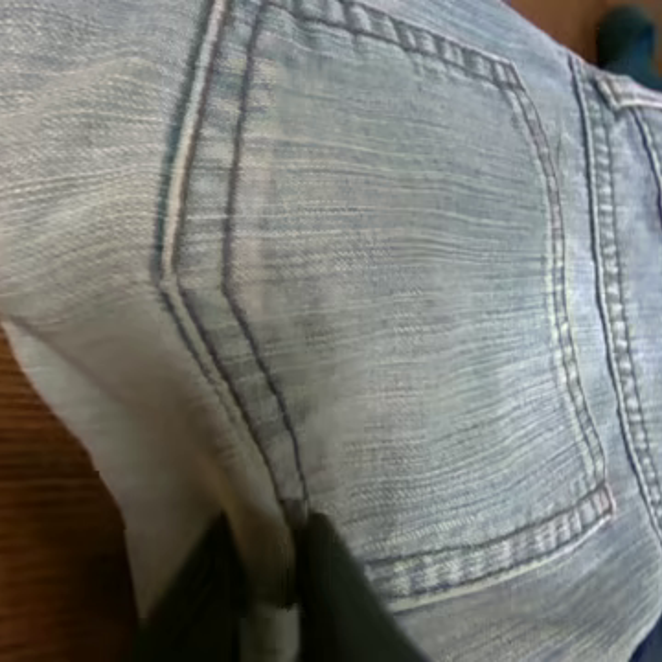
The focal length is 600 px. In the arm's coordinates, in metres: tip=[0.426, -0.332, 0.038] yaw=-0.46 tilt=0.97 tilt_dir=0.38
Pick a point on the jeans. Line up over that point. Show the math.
Jeans: pixel (359, 267)
Where the gripper would land: (272, 544)
Gap right in the image ≈ 0.022 m
Gap up in the image ≈ 0.051 m
Image right, in the arm's axes = (cos(yaw), sin(yaw)) = (cos(-0.46), sin(-0.46)) = (0.896, -0.444)
Image up, in the arm's axes = (-sin(yaw), cos(yaw)) = (0.444, 0.896)
Move = gap right × image right + gap up × image up = 0.022 × (0.896, -0.444) + 0.051 × (0.444, 0.896) = (0.042, 0.036) m
Goal = tip + move = (0.426, -0.332) + (0.042, 0.036) = (0.468, -0.296) m
Distance to move = √(0.042² + 0.036²) = 0.055 m
Lined up already (within 0.02 m)? 0.055 ≥ 0.02, so no
